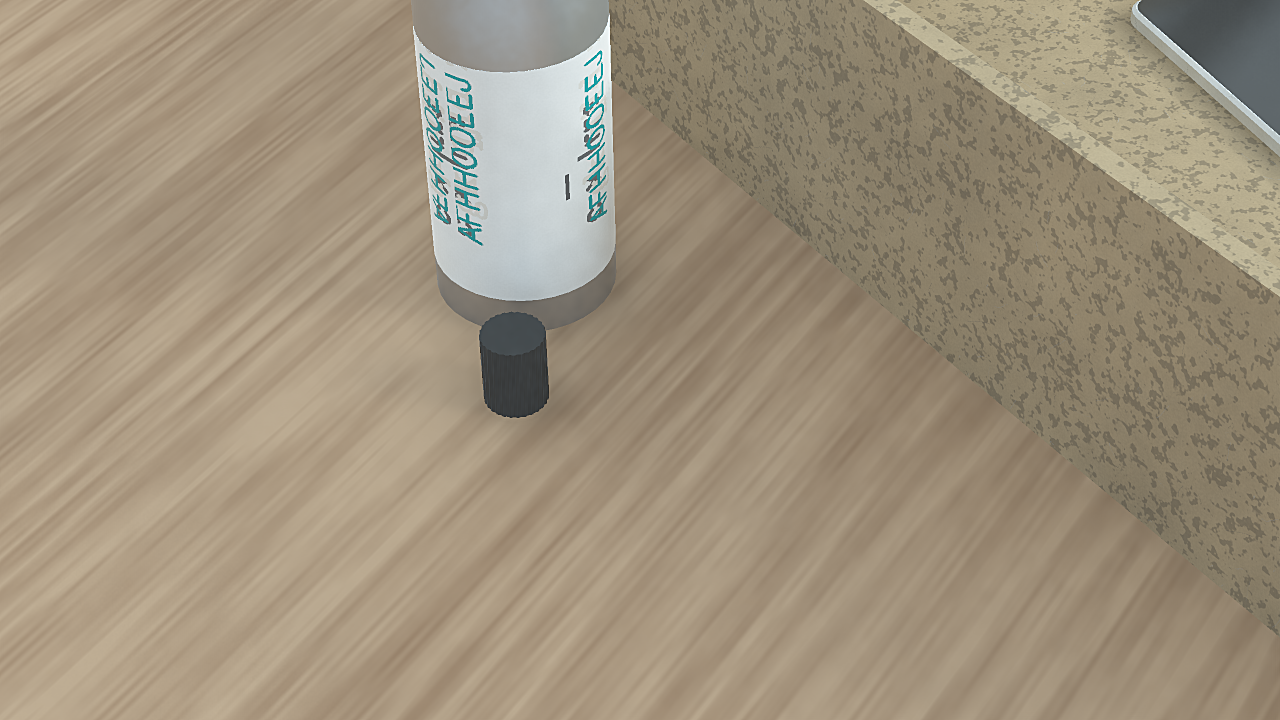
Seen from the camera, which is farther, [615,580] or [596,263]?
[596,263]

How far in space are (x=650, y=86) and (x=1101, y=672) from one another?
1.066ft

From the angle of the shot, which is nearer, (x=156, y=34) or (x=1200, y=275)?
(x=1200, y=275)

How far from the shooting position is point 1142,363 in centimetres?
73.1

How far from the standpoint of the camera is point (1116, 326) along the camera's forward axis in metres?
0.735

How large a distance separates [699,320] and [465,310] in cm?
8.4

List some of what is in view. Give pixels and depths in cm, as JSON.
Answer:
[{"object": "cap", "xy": [514, 364], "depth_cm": 79.1}]

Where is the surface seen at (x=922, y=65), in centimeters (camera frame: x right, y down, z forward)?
(9.3, -9.6, 76.7)

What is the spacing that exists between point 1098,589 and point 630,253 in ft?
0.745

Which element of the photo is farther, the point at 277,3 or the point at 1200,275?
the point at 277,3

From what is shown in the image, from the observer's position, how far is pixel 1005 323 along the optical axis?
0.786 metres

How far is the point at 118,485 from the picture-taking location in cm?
78.5

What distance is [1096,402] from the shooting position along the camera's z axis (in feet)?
2.494

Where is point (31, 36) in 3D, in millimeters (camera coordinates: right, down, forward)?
(-256, -136, 986)

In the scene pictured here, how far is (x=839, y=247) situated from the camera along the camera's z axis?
2.813 ft

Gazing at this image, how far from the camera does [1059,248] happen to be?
74.4 centimetres

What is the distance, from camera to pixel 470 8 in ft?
2.470

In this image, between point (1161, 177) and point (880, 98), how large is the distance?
15.7 cm
